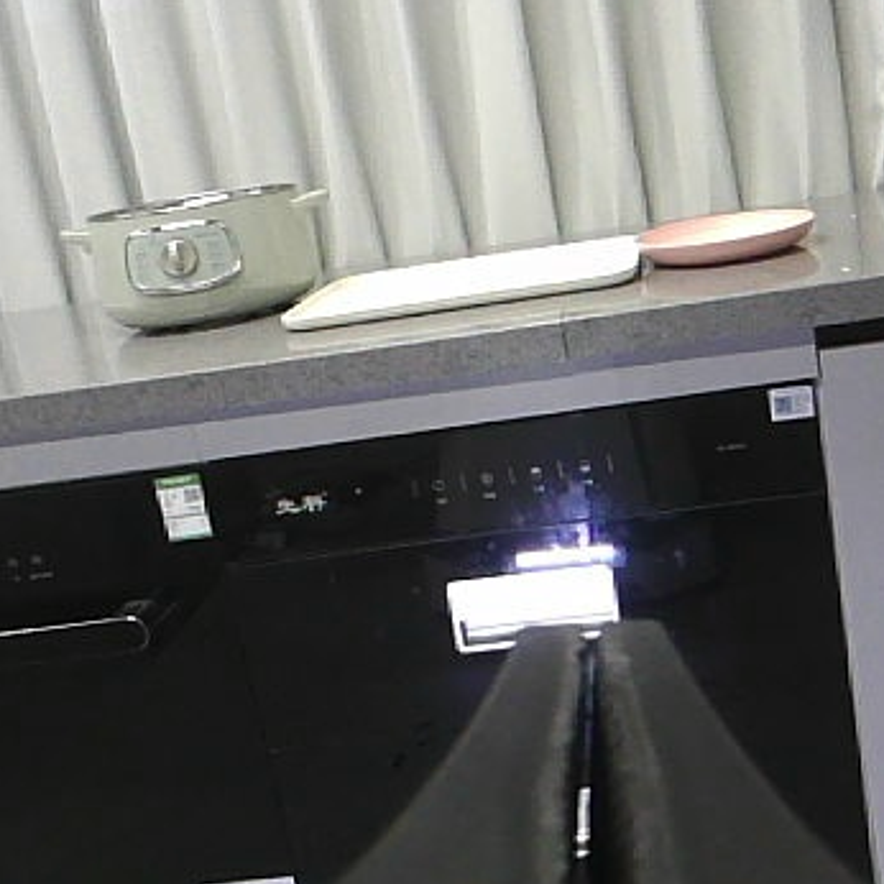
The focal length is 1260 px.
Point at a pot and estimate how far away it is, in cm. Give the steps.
Pixel: (198, 259)
Opposite edges: (96, 274), (316, 239)
Apparent size = sqrt((316 - 96)^2 + (274 - 239)^2) = 223 px
Real size: about 24.3 cm
Depth = focal length * real size / apparent size = 1260 * 24.3 / 223 = 137.3 cm
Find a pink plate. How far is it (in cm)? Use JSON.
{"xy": [754, 233], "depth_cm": 128.1}
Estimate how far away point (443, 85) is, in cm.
174.3
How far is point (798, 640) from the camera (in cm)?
123.5
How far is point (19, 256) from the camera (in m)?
1.844
